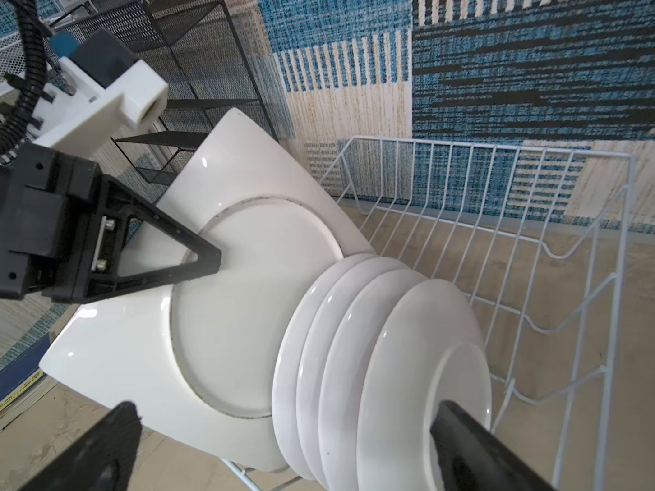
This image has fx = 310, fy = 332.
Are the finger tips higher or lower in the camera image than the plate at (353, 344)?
lower
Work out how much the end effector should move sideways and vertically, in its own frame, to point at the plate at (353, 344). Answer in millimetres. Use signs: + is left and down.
[-46, 56]
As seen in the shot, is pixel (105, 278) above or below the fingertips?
above
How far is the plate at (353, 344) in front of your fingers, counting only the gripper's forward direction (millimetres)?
92
